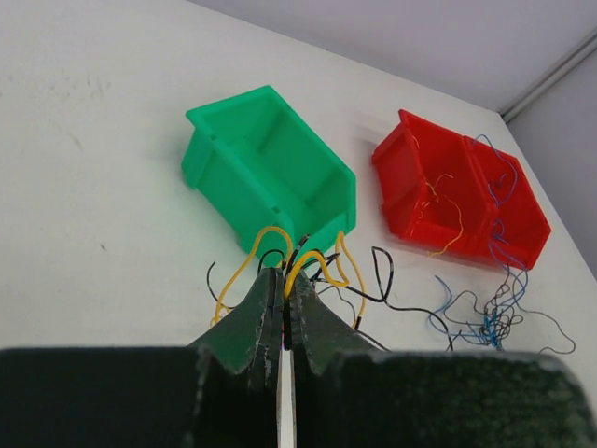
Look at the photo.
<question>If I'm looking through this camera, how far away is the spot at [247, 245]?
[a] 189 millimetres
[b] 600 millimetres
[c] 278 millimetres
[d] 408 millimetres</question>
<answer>[d]</answer>
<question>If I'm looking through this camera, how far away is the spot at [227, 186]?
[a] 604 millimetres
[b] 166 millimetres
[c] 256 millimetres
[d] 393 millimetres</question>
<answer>[d]</answer>
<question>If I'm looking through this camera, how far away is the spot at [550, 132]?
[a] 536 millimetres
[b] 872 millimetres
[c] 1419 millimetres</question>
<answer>[b]</answer>
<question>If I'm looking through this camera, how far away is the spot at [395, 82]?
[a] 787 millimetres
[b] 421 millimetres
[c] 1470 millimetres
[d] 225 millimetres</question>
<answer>[a]</answer>
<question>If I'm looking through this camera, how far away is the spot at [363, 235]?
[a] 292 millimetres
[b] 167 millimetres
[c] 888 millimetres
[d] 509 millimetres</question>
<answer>[d]</answer>
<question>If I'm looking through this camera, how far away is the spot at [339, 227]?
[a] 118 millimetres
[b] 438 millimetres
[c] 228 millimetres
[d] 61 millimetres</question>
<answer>[b]</answer>
